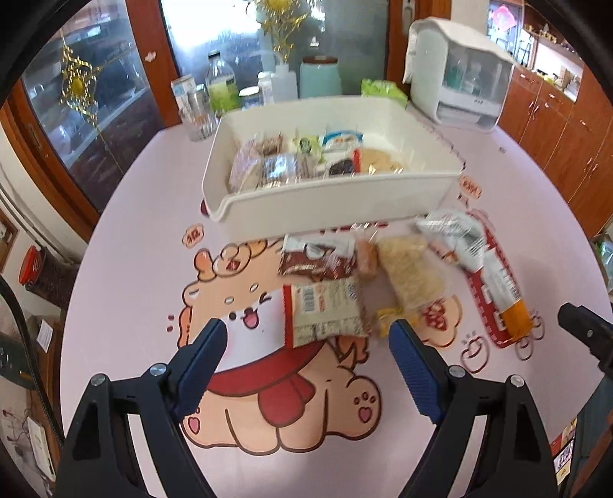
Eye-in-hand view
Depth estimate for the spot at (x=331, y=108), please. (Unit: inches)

14.4

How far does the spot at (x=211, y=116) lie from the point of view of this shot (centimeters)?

48.3

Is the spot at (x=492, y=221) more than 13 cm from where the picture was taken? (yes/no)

yes

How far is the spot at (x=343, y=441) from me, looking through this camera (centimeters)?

17.1

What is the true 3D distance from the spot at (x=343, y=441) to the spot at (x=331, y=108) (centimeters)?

48.7

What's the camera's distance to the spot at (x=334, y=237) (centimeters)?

29.1

